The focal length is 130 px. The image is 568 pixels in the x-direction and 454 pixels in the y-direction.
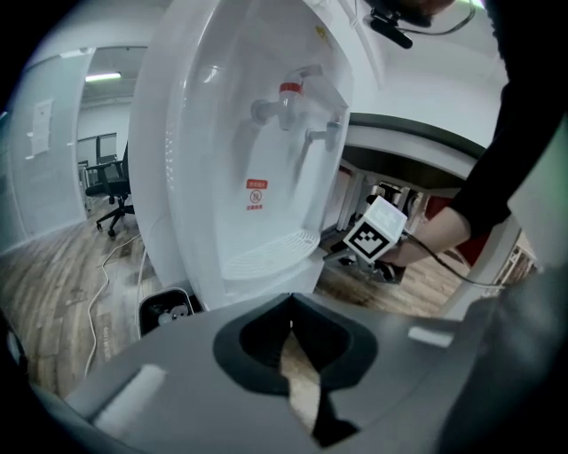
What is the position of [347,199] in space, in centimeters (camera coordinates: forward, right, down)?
(133.8, 65.5, -29.4)

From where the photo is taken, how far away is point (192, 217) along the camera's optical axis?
107 mm

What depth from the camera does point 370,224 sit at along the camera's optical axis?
20.4cm

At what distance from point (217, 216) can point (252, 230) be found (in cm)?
6.2

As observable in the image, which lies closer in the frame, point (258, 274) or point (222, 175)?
point (222, 175)

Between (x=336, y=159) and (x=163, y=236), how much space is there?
0.460 m

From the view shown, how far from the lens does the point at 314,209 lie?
305 millimetres

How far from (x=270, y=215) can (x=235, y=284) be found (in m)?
0.116

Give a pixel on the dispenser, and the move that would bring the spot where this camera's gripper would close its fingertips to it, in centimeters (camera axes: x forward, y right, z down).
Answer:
(249, 151), offset (3.3, -5.0, -14.3)

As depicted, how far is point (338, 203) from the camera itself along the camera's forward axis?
125.4cm

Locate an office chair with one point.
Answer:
[111, 181]

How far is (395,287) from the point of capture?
76.7 cm

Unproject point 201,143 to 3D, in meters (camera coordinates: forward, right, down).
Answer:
(0.090, -0.071, -0.070)

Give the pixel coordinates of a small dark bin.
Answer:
[164,310]

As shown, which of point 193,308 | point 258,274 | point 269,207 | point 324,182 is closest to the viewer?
point 258,274

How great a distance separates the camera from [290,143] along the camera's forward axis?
18.3cm

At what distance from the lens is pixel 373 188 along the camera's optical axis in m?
1.633

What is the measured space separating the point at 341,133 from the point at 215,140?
24.3 centimetres

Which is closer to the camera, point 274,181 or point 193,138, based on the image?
point 193,138

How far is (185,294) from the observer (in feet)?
1.137
